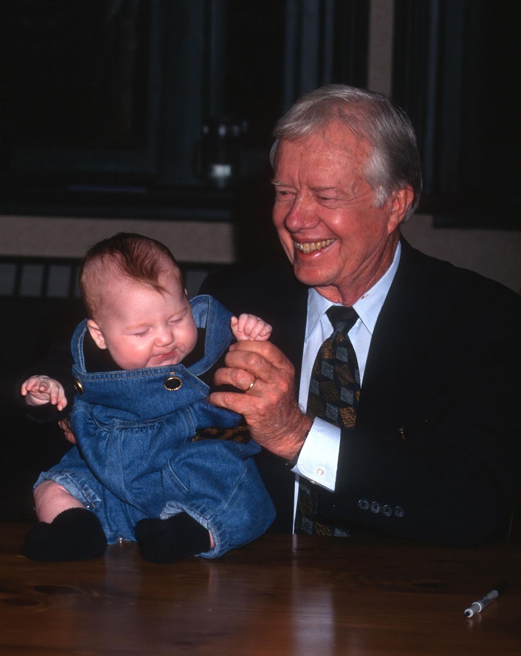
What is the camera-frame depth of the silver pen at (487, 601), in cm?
188.0
